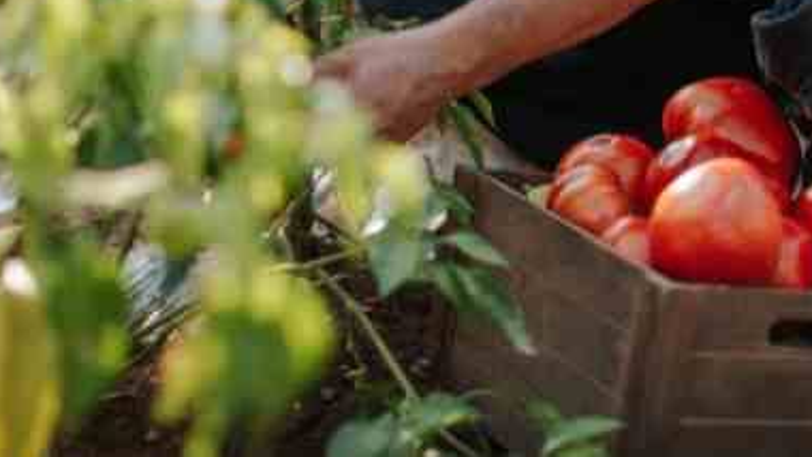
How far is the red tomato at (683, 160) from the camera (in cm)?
307.5
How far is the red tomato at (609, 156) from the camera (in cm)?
309.5
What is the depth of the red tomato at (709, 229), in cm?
293.2
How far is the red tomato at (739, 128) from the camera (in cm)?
313.7
